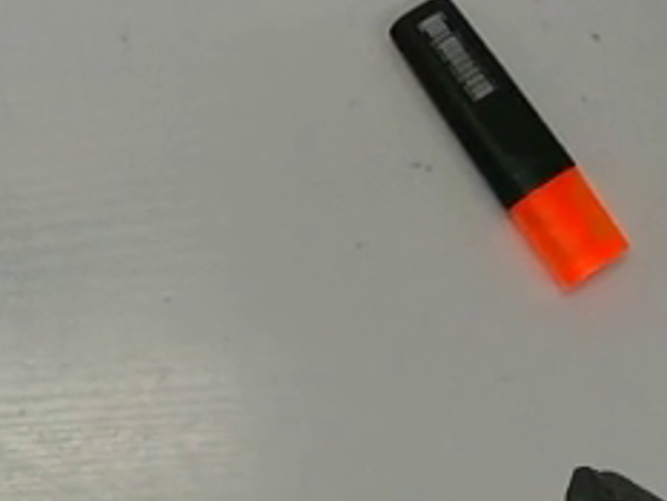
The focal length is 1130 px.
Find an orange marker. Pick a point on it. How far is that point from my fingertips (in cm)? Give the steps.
Where the fingertips would meet: at (254, 486), depth ≈ 14.9 cm
Orange marker: at (519, 156), depth ≈ 35.8 cm
Forward = object depth − fingertip depth = 35.8 − 14.9 = 20.9 cm
Right of the fingertips ≈ 7.6 cm
Down from the fingertips ≈ -8.1 cm
Distance = √(forward² + right² + down²) = √(20.9² + 7.6² + (-8.1)²) = 23.7 cm
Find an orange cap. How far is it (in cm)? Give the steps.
Location: (565, 221)
Opposite edges: (539, 186), (598, 271)
Size in pixels = √((598 − 539)² + (271 − 186)²) = 103 px
Real size ≈ 3.3 cm
Distance = focal length × real size / size in pixels = 1130 × 3.3 / 103 = 36.2 cm
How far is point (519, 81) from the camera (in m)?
0.38
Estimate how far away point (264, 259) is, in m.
0.36
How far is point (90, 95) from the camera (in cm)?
36.3
